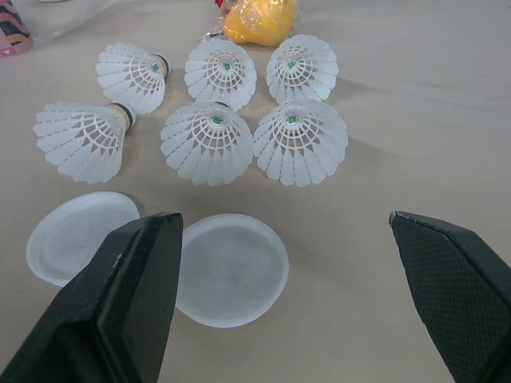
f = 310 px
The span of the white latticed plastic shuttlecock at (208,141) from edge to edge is 6.6 cm.
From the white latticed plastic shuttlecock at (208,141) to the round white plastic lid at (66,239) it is 11.5 cm.
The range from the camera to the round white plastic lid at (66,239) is 19.4 cm.
